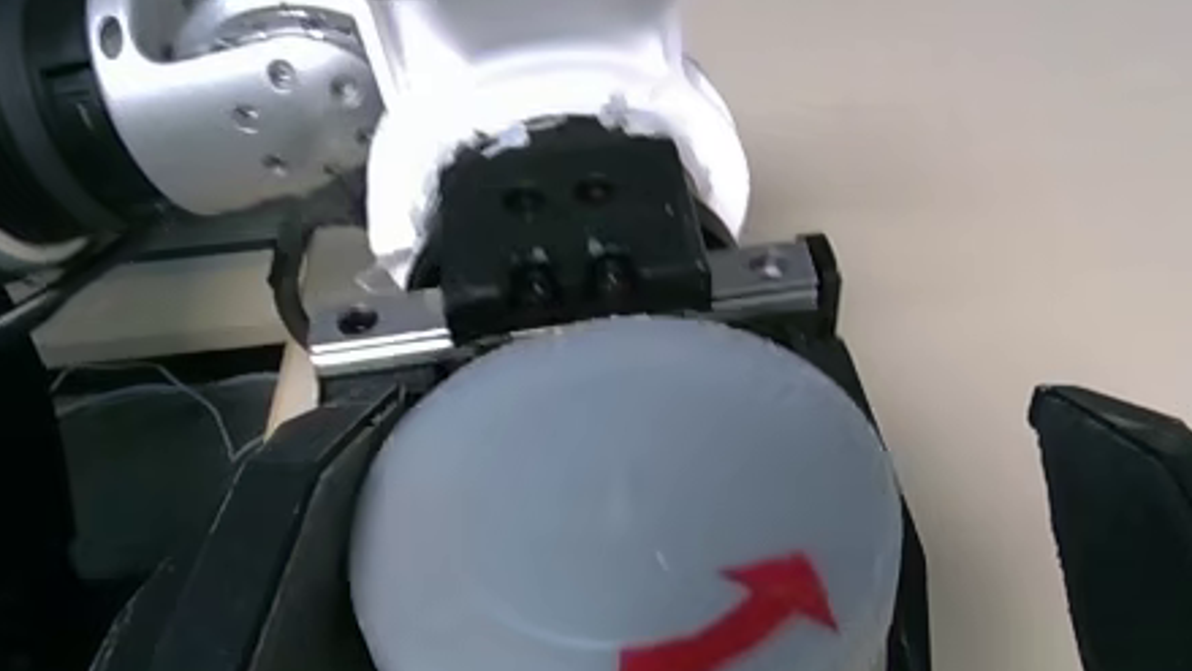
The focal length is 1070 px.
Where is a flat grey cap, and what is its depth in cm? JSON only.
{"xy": [625, 525], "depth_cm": 10.3}
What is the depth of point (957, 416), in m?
0.34
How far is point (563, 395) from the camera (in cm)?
11.5
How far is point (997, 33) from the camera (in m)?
0.52
